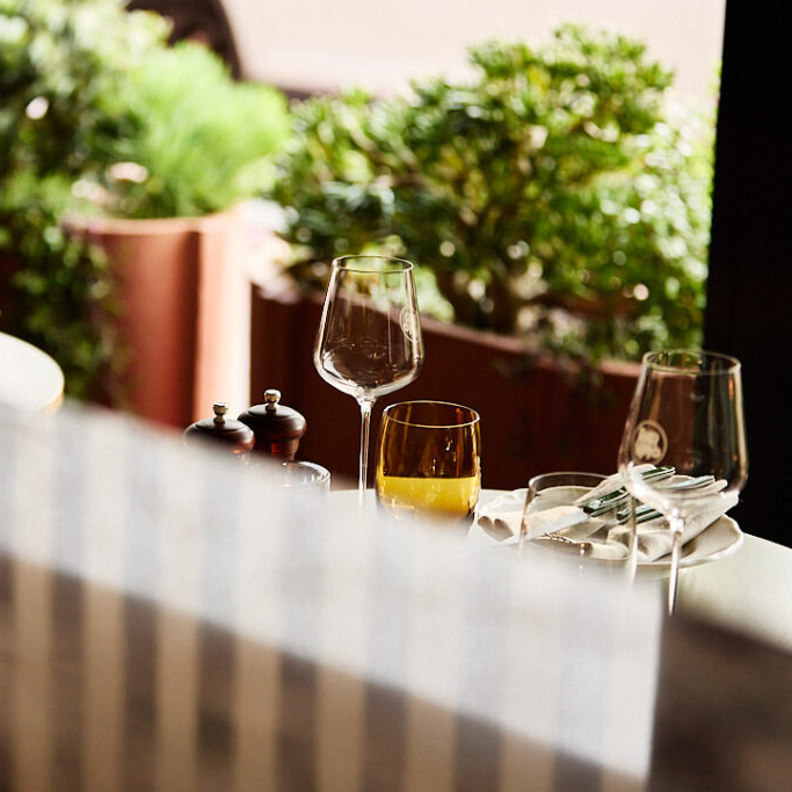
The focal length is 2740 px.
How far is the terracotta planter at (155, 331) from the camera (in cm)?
441.1
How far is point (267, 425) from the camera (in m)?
2.17
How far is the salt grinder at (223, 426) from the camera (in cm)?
211.5
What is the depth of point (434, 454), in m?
2.09
